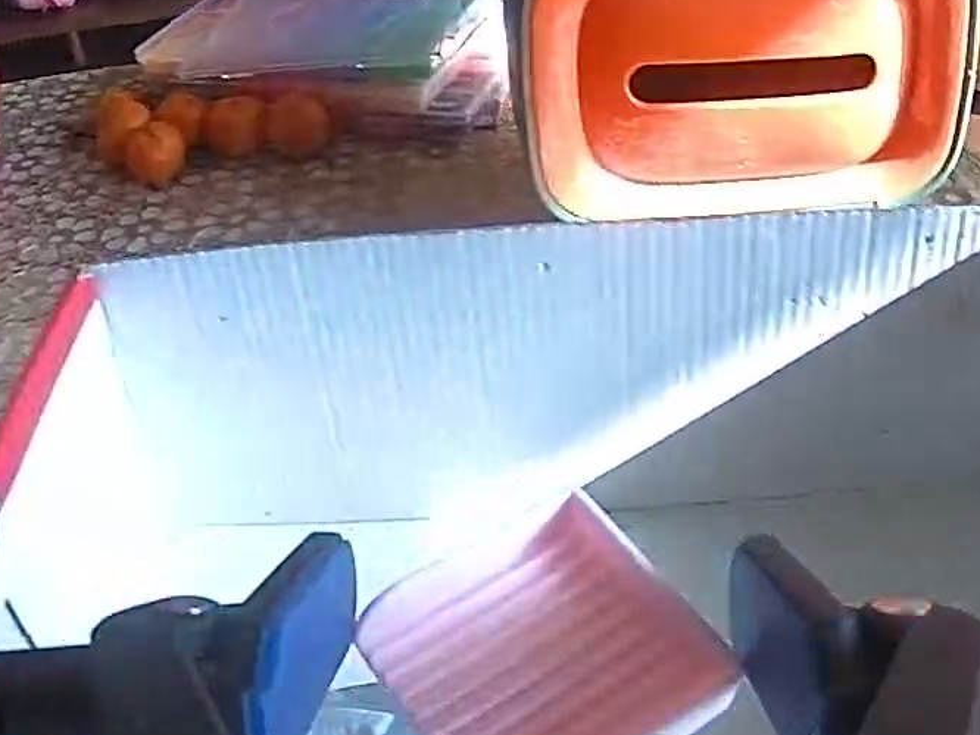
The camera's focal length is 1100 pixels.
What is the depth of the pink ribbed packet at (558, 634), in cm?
14.7
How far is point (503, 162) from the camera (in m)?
0.557
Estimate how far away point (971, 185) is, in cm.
50.4
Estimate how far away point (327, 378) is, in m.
0.320
